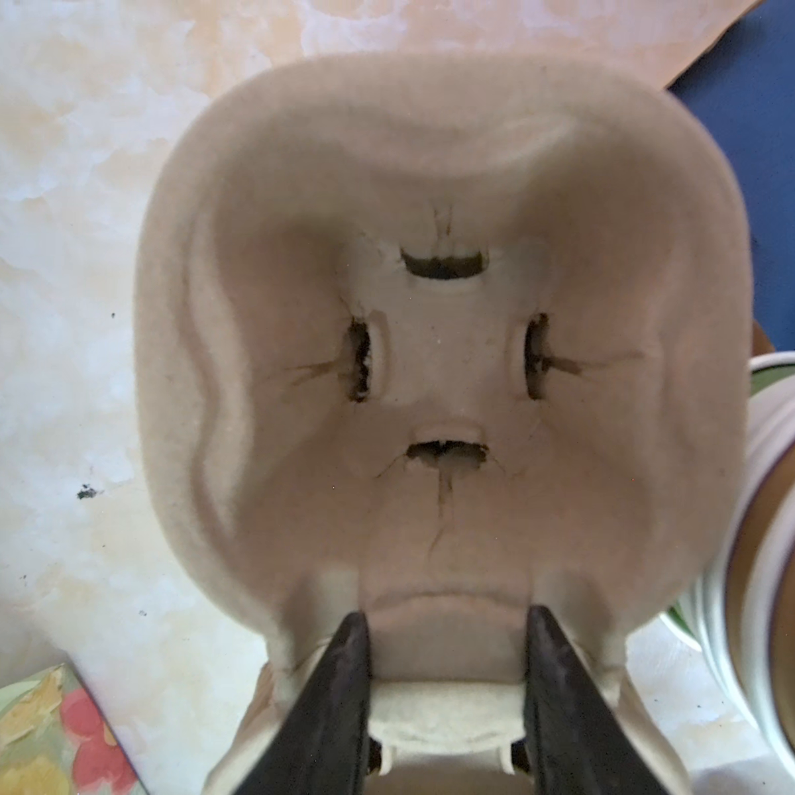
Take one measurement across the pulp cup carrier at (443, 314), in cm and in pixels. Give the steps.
Real size ≈ 12.4 cm
Endpoints: (442, 55), (445, 753)
Size in pixels = √((445 − 442)² + (753 − 55)²) = 698 px
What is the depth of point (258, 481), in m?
0.090
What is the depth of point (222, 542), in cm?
8.5
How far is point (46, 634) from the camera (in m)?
0.211
